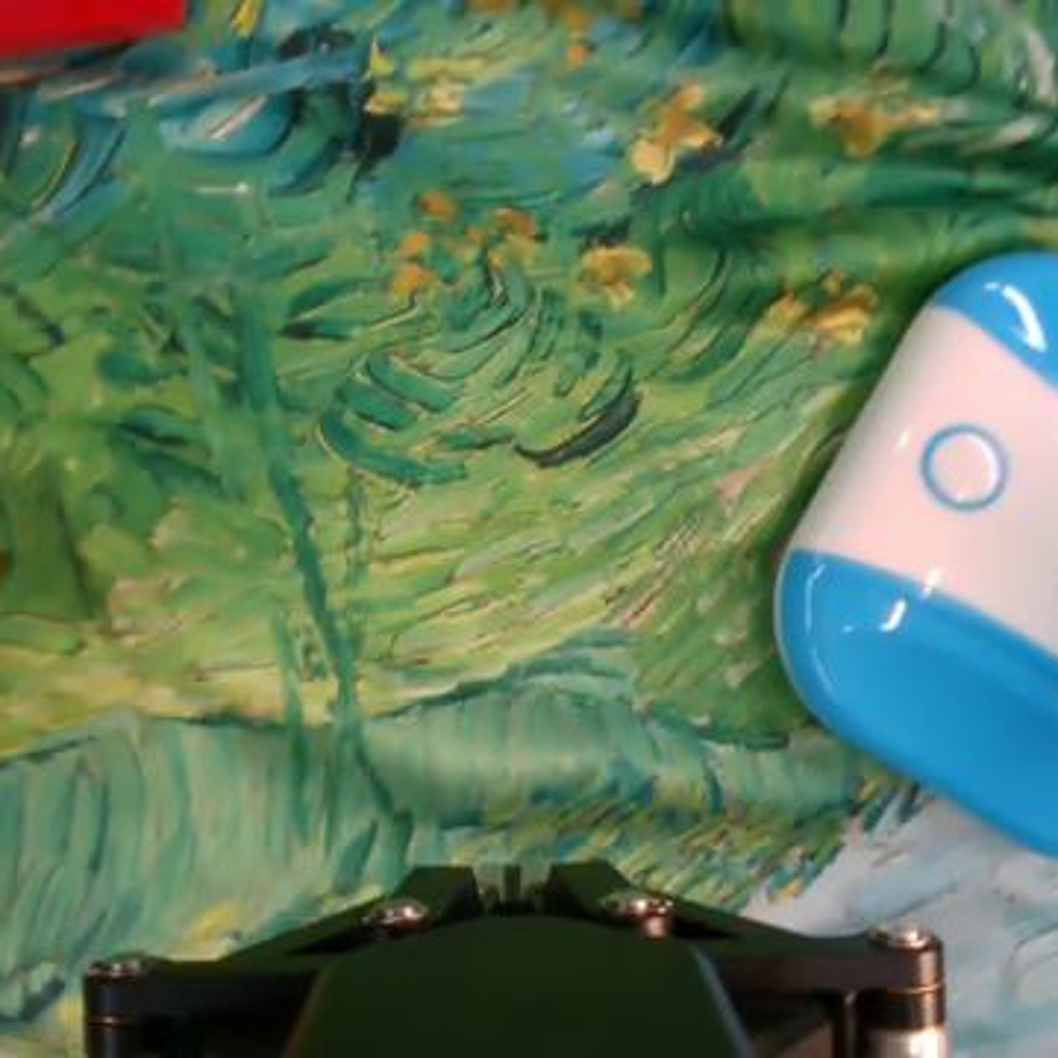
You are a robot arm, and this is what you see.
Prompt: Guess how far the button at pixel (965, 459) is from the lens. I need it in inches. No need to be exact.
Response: 16

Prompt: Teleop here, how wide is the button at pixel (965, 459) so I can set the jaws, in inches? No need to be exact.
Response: 1

